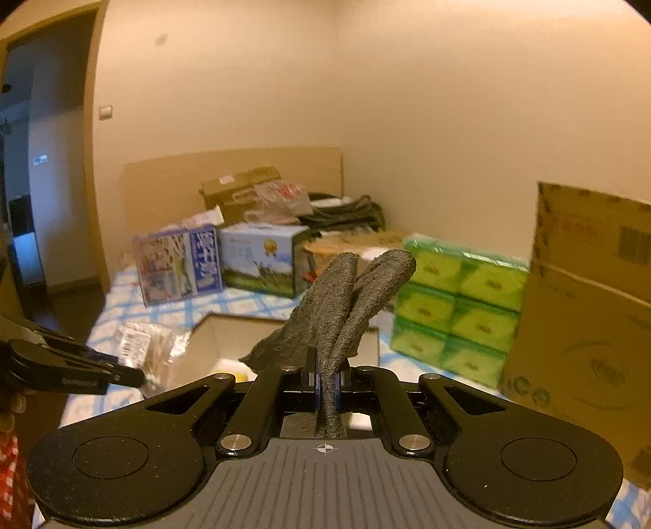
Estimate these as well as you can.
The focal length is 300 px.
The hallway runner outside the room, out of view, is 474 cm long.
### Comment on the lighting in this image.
The room is dimly lit with a warm, yellowish tone on the walls.

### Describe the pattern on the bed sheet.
Blue and white checks

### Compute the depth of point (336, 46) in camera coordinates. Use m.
~1.62 m

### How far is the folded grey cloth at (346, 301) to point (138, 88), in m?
~1.89 m

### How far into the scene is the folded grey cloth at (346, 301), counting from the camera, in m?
~0.12 m

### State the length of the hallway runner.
474 cm

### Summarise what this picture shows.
A black robotic gripper holds a dark grey cloth in front of a bed piled with boxes, green packs and other items, with an open doorway on the left.

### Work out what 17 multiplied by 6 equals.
17 multiplied by 6 equals 102.

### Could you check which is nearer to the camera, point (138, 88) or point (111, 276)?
point (138, 88)

